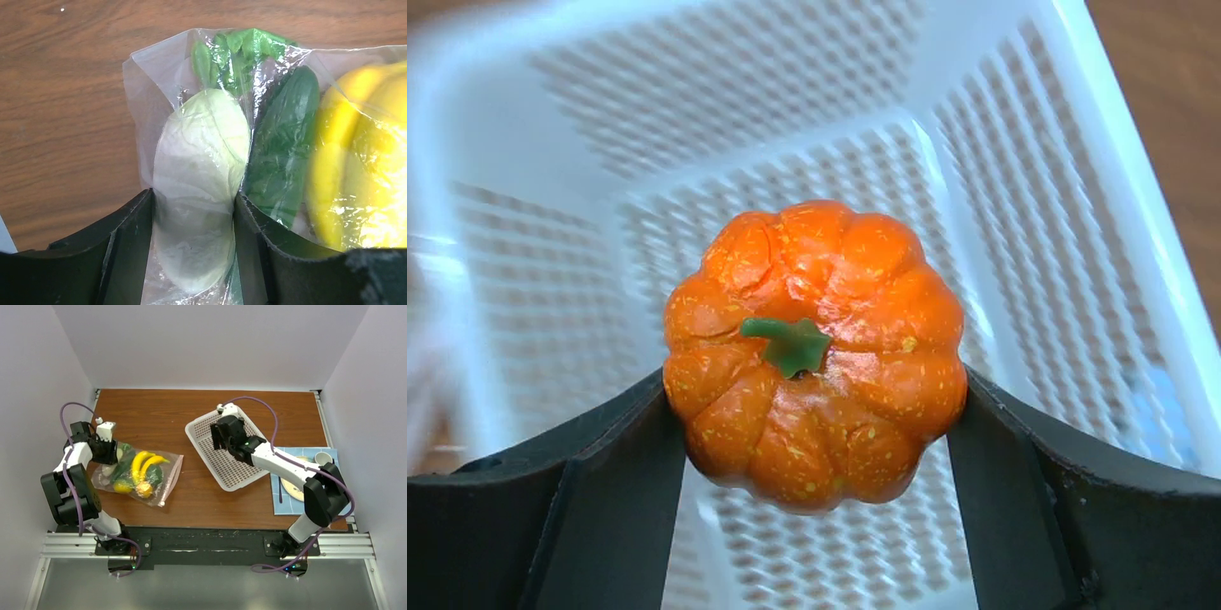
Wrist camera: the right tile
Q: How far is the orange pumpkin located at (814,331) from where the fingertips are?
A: About 3.9 cm.
